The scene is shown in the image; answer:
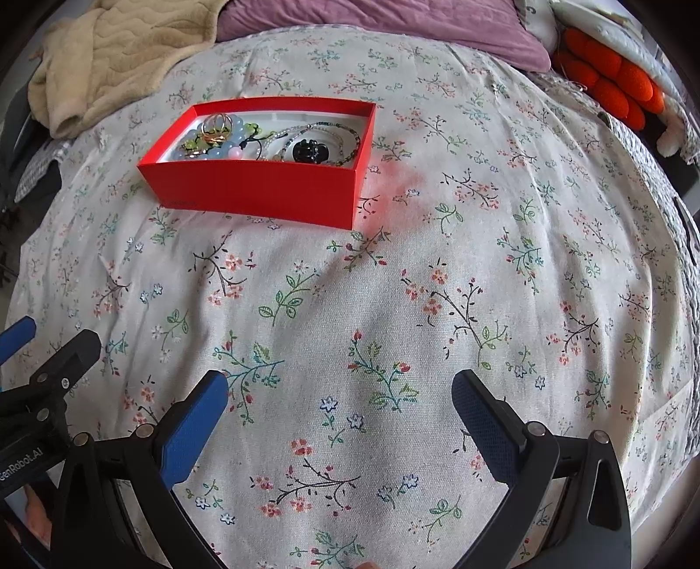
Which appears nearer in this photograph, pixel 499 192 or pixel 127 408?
pixel 127 408

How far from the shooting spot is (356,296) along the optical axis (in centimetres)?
16.4

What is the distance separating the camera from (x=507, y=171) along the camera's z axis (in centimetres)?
21.0

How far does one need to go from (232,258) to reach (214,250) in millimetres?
18

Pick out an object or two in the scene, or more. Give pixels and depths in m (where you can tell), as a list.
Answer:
- floral bedspread (393,285): 0.165 m
- pale blue bead bracelet (218,146)
- purple pillow (393,22)

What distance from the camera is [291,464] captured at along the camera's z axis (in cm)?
12.6

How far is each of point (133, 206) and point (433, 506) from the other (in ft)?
1.103

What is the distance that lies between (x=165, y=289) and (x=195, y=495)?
0.473 ft

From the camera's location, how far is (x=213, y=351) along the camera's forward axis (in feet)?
0.499

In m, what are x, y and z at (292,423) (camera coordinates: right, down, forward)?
(-0.028, 0.072, 0.137)

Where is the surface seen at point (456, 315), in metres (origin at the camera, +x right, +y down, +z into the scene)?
(0.070, 0.012, 0.157)

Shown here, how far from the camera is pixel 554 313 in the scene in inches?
6.16

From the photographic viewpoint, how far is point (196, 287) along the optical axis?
0.555 ft

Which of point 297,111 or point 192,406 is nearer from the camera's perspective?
point 192,406

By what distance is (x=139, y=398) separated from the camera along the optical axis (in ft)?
0.444

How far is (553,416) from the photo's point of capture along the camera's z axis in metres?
0.124

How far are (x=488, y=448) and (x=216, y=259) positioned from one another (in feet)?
0.626

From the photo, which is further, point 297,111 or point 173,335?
point 297,111
